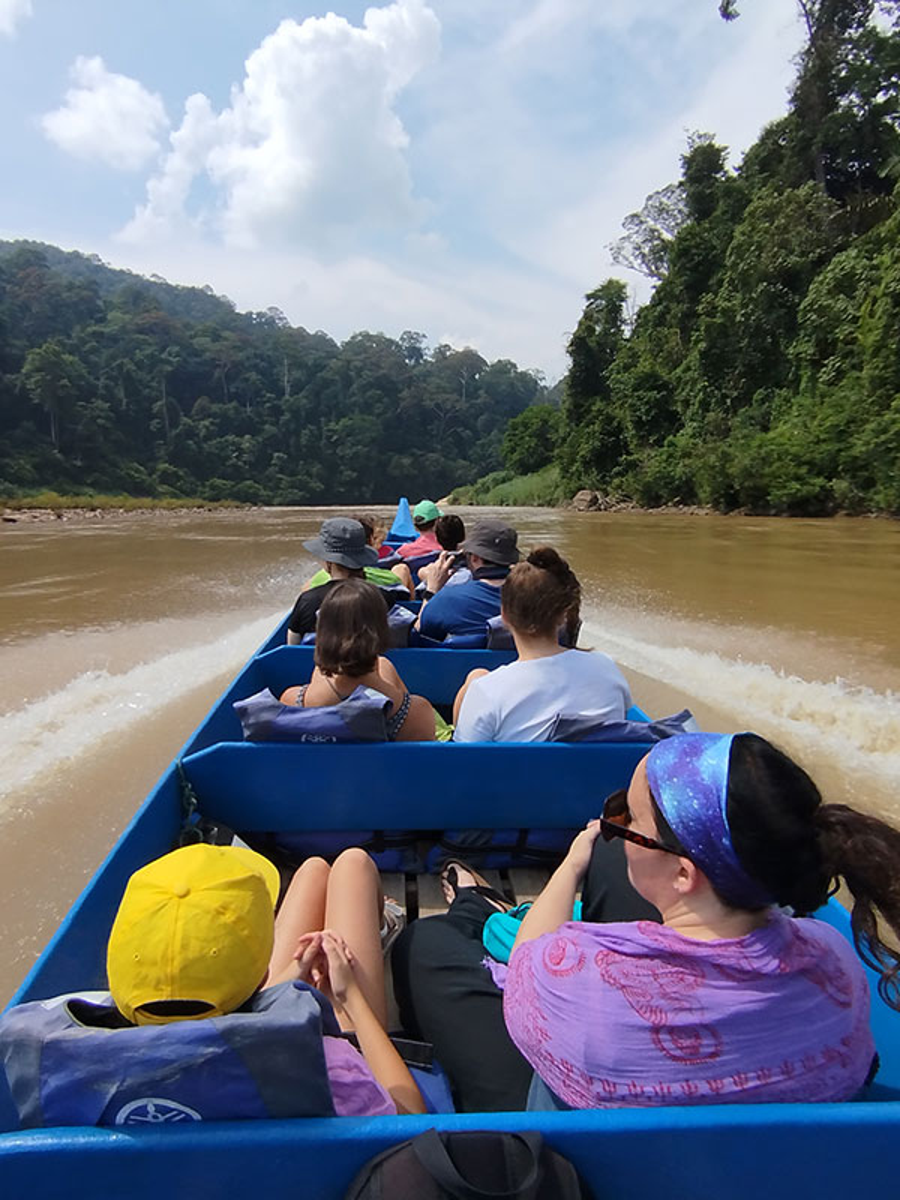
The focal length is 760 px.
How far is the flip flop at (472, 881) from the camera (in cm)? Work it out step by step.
Edge pixels: (446, 864), (506, 911)
Real span ≈ 19.9 cm
Span in pixels = √((506 − 446)² + (911 − 864)²) = 76 px
Distance = focal length × real span / span in pixels = 760 × 19.9 / 76 = 199.0 cm
